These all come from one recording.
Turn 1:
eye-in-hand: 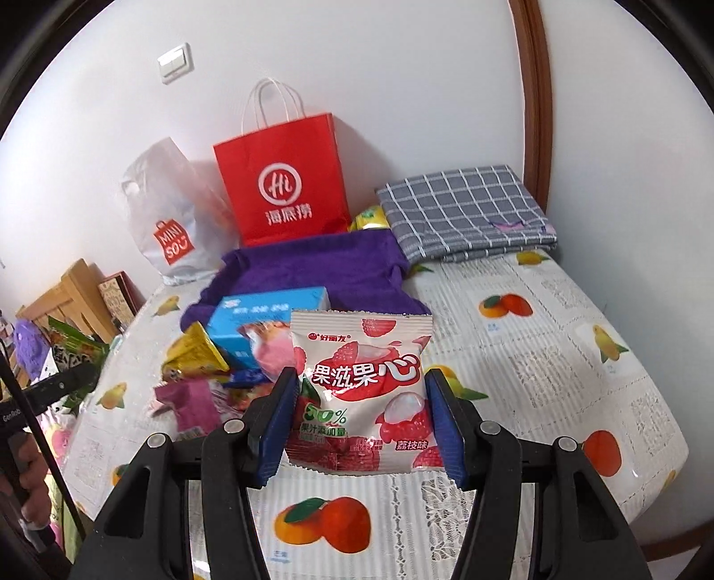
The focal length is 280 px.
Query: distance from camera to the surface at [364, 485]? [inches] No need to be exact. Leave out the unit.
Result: 8
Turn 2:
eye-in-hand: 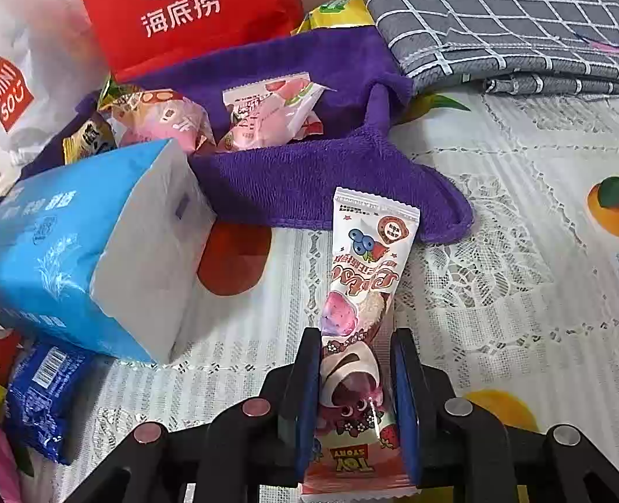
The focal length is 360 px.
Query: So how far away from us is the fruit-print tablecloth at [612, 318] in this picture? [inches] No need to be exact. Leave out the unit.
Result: 4
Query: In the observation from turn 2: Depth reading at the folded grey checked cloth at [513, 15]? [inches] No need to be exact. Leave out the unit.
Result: 10
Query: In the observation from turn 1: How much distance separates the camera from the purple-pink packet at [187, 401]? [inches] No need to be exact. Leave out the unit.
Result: 9
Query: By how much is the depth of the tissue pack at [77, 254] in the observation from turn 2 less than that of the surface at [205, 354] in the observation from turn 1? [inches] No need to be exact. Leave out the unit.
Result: 7
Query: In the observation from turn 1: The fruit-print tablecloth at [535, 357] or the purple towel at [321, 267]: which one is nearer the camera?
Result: fruit-print tablecloth
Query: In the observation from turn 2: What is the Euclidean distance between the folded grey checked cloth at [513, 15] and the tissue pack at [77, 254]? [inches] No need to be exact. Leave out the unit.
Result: 15
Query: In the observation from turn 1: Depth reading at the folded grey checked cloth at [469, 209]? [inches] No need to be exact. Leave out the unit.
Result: 20
